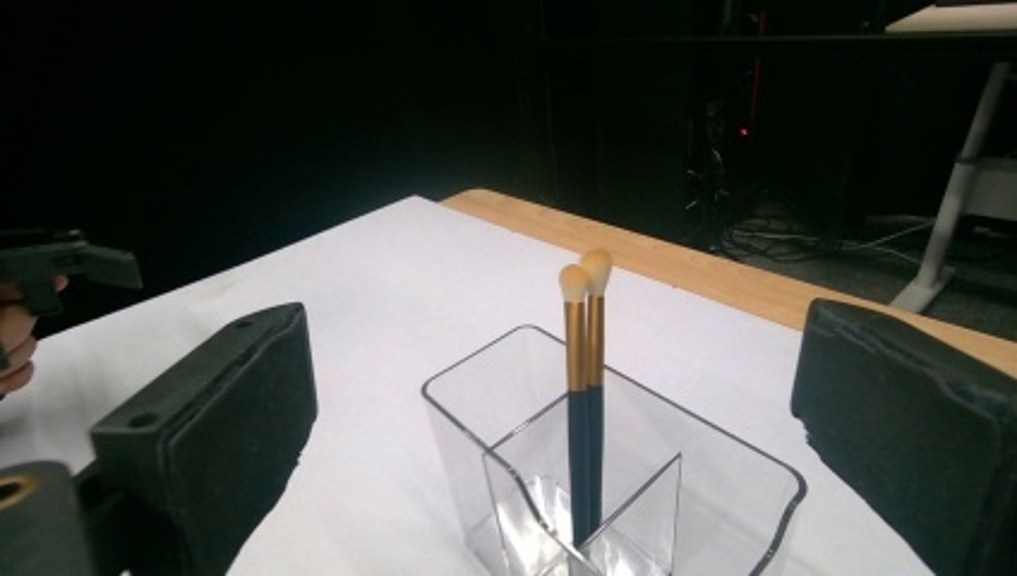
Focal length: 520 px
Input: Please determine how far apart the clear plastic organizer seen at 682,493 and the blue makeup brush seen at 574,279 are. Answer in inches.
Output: 4 inches
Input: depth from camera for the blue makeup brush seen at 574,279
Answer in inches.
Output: 8 inches
